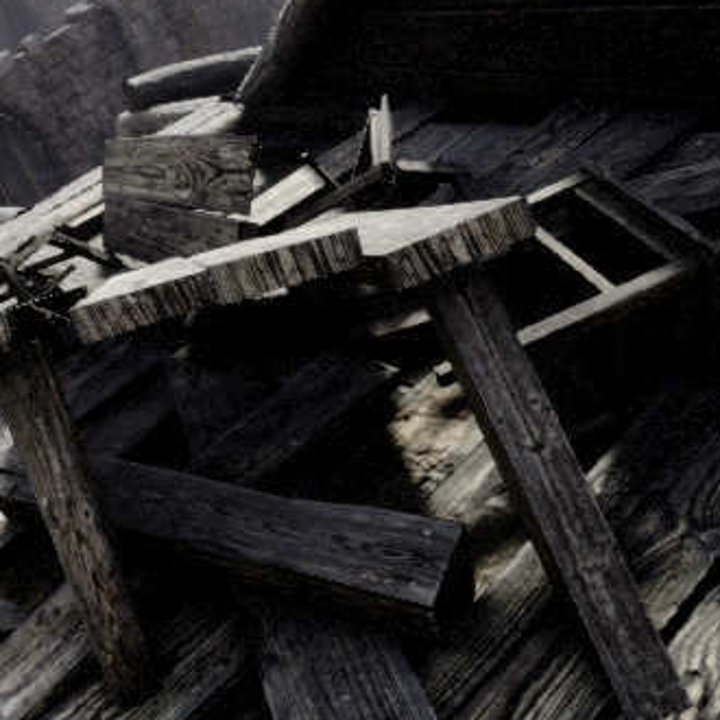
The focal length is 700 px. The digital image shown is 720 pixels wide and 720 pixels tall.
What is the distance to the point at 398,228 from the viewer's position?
81.6 inches

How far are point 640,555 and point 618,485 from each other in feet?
0.74

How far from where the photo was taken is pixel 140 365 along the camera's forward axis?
3.31 m

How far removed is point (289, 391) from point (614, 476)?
1202 millimetres

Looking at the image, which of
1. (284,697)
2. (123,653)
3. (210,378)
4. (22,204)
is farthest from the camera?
(22,204)

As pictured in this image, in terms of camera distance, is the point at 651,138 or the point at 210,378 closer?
the point at 210,378

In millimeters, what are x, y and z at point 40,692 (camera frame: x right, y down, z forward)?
(-979, 1025, 1934)

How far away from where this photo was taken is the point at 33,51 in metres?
16.0

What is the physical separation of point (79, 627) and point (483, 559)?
1.29 m

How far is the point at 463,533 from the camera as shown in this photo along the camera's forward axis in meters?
1.83

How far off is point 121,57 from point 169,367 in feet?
56.6

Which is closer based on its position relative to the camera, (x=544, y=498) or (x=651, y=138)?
(x=544, y=498)

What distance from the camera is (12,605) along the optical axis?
7.62 feet

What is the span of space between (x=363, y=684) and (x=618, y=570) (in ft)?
2.17

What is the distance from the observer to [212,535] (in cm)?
200

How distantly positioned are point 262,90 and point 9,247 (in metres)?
2.93

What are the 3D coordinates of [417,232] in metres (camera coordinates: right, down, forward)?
(0.13, -0.31, 1.84)

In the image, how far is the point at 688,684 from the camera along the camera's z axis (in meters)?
1.61

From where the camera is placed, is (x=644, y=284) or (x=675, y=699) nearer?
(x=675, y=699)

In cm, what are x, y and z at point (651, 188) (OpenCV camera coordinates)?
(113, -66, 311)

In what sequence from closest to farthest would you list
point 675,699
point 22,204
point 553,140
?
point 675,699
point 553,140
point 22,204

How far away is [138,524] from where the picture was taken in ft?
6.95

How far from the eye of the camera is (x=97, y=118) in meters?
17.6
